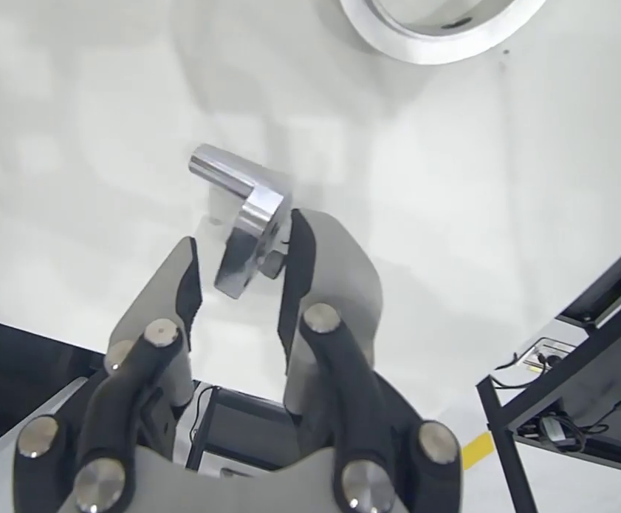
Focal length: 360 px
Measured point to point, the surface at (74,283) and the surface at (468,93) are 7.1 inches apart.
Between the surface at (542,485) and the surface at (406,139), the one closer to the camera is the surface at (406,139).
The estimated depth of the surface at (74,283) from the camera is 6.1 inches.
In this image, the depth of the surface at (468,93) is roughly 4.0 inches.
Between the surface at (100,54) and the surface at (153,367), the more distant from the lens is the surface at (100,54).
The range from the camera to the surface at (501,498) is 61.7 inches.
